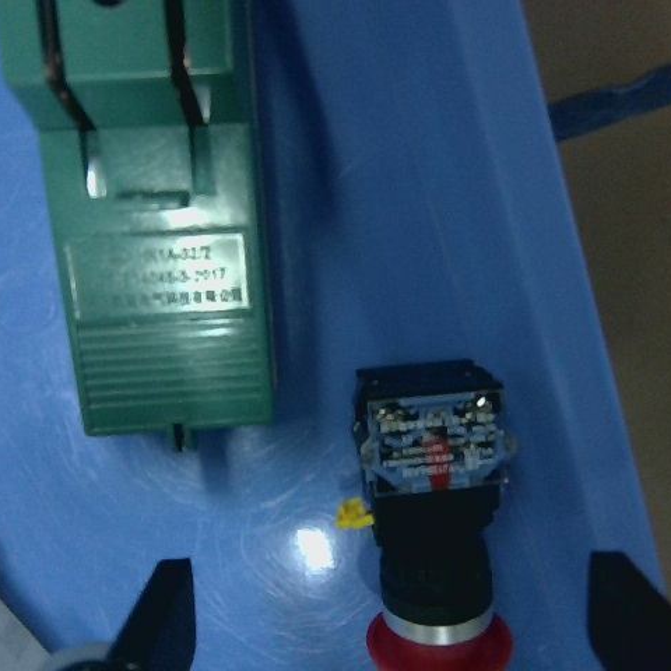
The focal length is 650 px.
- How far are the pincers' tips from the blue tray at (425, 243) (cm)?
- 8.3 centimeters from the fingertips.
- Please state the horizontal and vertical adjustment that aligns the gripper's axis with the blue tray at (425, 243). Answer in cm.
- It's 1.1 centimeters to the right and 8.0 centimeters up in the gripper's frame.
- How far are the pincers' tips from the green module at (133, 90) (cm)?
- 12.1 centimeters from the fingertips.
